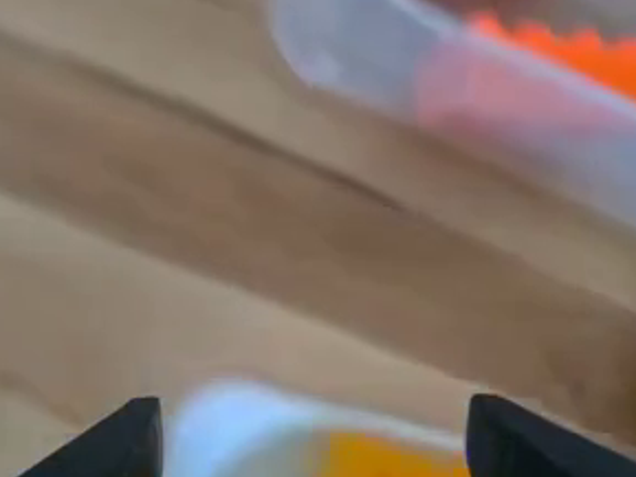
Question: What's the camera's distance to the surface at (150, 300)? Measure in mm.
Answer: I'd estimate 202 millimeters.

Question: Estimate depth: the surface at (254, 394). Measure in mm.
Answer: I'd say 211 millimeters.

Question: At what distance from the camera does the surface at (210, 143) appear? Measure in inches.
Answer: Estimated at 8.2 inches.

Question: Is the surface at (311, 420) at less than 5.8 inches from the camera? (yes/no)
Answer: No

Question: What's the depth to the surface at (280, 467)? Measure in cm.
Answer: Roughly 21.2 centimeters.

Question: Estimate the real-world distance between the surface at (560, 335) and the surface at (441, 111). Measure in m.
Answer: 0.086 meters

